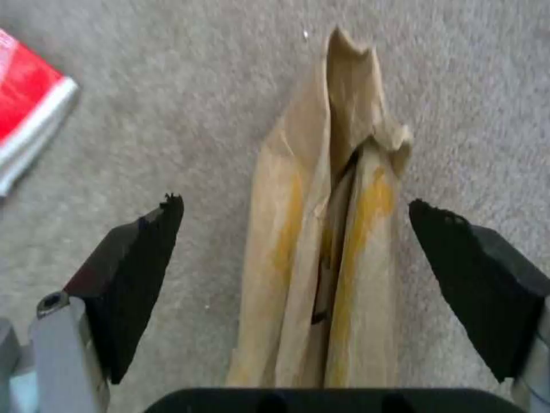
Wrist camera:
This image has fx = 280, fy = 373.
How much distance separates the camera from point (x=81, y=226)? Answer: Maybe 168 millimeters.
Looking at this photo, what's the depth of point (x=537, y=153)? Answer: Roughly 176 millimeters from the viewpoint.
the depth at point (x=404, y=349)? Answer: It's about 162 millimeters away.
please estimate depth for point (x=128, y=125) Answer: Its depth is about 176 millimeters.
What's the distance to point (x=35, y=88) from the camera position? Answer: Looks like 170 millimeters.
In this picture, how far from the camera is point (x=140, y=73)? Answer: 180 millimeters.
